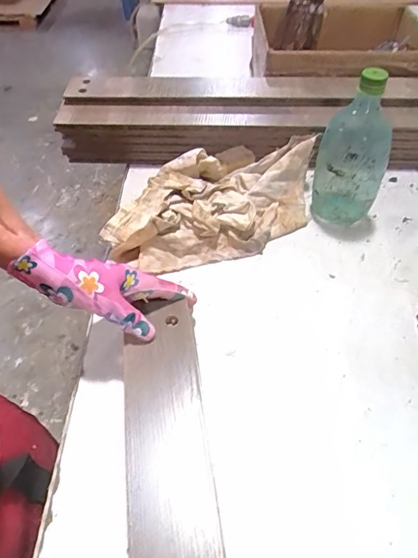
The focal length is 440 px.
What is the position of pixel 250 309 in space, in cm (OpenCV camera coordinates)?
(5.1, 3.8, 54.2)

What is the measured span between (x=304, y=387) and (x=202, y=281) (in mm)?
188

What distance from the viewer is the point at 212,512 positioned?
36.2 centimetres

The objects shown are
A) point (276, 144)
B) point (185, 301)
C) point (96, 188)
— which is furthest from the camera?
point (96, 188)

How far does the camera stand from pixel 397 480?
405 millimetres

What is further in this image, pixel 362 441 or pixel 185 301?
pixel 185 301

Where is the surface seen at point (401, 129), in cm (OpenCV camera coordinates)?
(29.3, -22.7, 67.7)

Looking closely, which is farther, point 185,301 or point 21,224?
point 185,301

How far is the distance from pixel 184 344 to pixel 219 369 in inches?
2.37

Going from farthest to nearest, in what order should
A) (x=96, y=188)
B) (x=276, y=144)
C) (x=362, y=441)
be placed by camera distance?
1. (x=96, y=188)
2. (x=276, y=144)
3. (x=362, y=441)

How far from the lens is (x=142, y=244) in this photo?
59.3 cm

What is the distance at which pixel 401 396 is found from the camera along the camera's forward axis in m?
0.462

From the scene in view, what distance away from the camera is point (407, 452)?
1.383 ft

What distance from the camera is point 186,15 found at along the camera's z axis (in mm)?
1277

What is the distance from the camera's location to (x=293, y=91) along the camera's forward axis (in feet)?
2.376

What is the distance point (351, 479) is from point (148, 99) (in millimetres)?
625

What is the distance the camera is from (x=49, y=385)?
1.472m

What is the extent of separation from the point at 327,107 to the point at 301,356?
1.415 feet

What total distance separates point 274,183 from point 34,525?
50.9 centimetres

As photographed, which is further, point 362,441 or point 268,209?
point 268,209

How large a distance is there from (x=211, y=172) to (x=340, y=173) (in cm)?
18.6

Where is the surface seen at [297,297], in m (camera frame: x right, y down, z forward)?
(0.110, 0.023, 0.550)

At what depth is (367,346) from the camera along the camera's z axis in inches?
19.69
